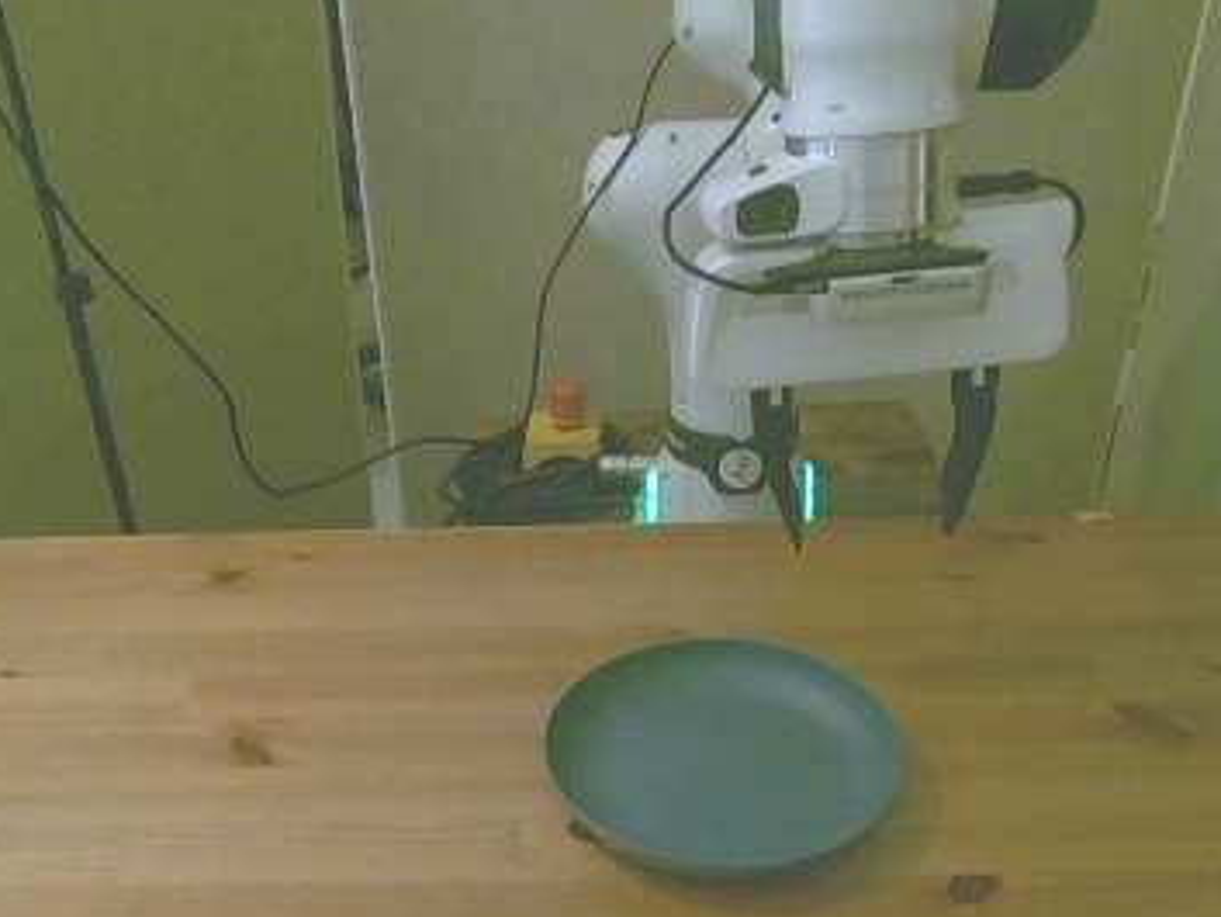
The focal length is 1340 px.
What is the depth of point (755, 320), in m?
0.697
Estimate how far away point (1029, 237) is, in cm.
67.7
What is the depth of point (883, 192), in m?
0.643
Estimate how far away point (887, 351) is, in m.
0.703
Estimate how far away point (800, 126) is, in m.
0.656
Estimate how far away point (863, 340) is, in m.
0.701
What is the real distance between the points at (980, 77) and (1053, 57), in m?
0.036
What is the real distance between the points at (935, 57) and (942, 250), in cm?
9.5
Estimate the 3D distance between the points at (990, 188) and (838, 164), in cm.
9.1
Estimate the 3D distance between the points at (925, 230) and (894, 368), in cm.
7.8
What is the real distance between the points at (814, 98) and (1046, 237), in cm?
14.0
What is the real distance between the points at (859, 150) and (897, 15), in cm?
5.9
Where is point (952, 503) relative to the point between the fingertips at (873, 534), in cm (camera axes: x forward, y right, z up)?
-2.0, 3.9, 1.6
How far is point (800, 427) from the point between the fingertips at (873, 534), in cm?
8.4
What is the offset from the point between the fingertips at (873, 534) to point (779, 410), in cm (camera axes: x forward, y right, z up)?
-4.4, -6.1, 6.4
